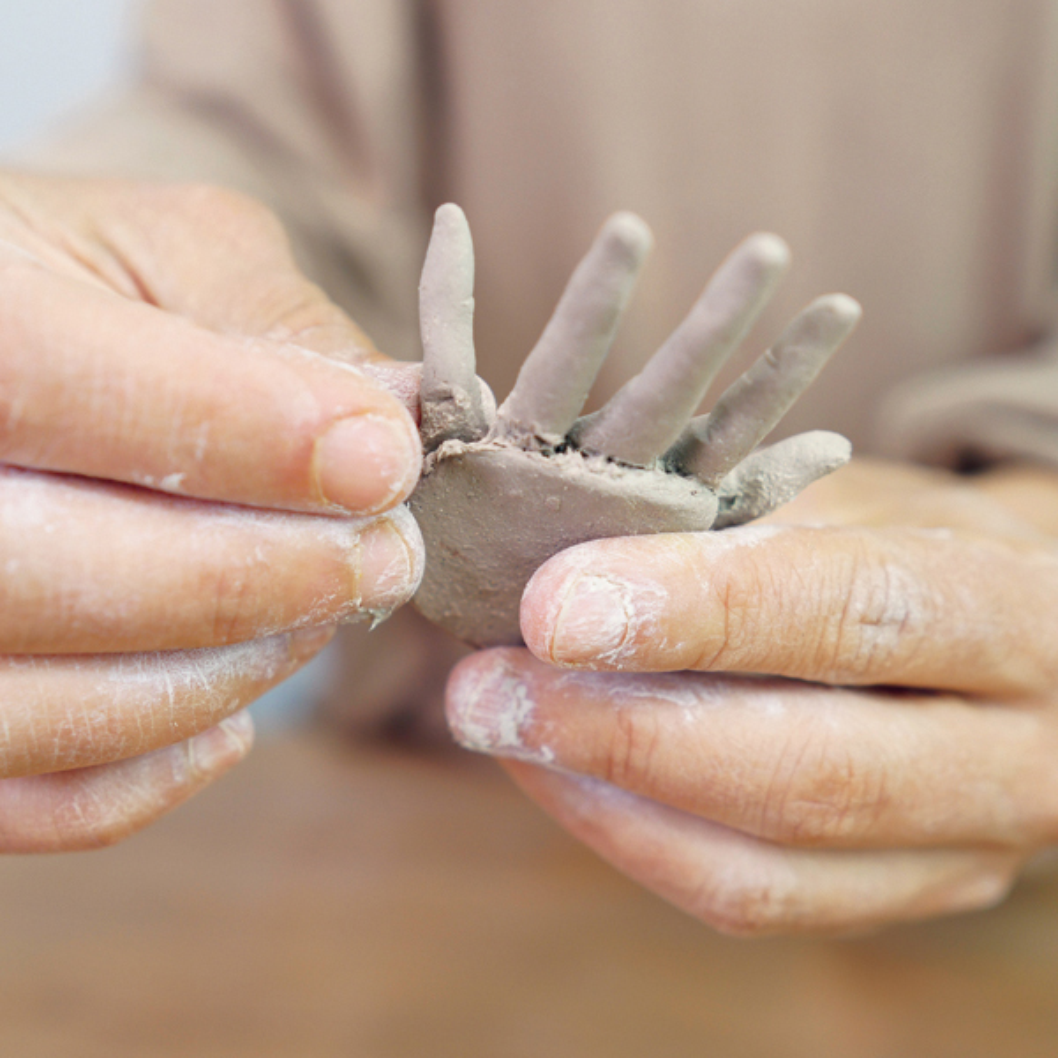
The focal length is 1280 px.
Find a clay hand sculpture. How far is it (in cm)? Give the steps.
Position in the image: (610, 448)
Opposite edges: (413, 508), (857, 307)
Size in the image = √((857 − 413)² + (508 − 307)²) = 487 px
Real size ≈ 6.4 cm
Distance from the camera = focal length × real size / size in the image = 1280 × 6.4 / 487 = 16.8 cm
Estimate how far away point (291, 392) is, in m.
0.157
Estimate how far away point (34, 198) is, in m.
0.194
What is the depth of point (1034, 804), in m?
0.212
